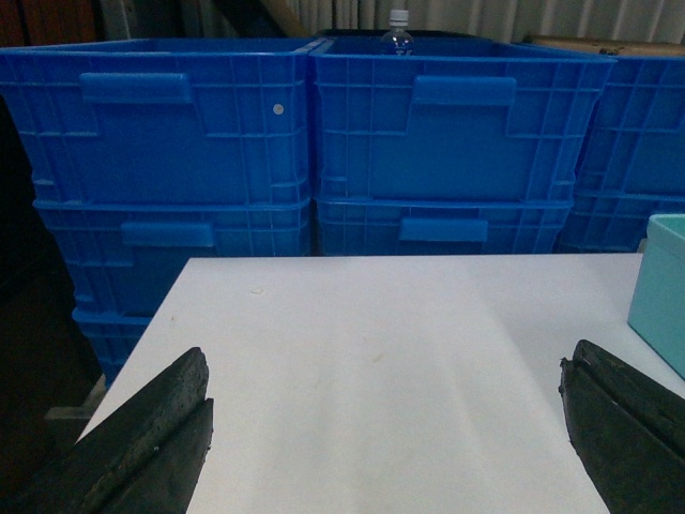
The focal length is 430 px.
**Tell me the distance from the viewpoint to point x=665, y=266. A rough figure will do. Don't use digits.**
Three hundred forty-six millimetres

**In this picture, how far from the camera is point x=513, y=88? A rough figure will do. Don't use digits.**
Four hundred thirty-eight millimetres

**Compare point x=504, y=356 with point x=337, y=273: which one is closer to the camera?**
Point x=504, y=356

**Estimate the distance from the camera to point x=399, y=324. A rough figure will do. Don't use digits.**
Four hundred three millimetres

